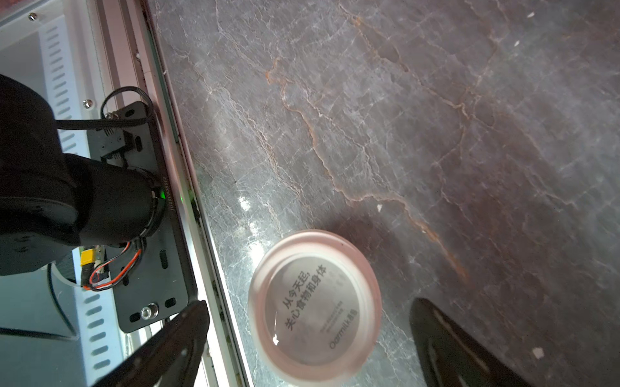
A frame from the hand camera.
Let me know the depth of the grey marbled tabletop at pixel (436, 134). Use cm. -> Around 18.9 cm.
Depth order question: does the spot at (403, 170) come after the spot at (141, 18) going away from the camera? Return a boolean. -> false
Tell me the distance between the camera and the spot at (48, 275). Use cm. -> The camera is 20.8 cm from the spot at (48, 275).
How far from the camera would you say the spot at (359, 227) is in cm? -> Approximately 18.6 cm.
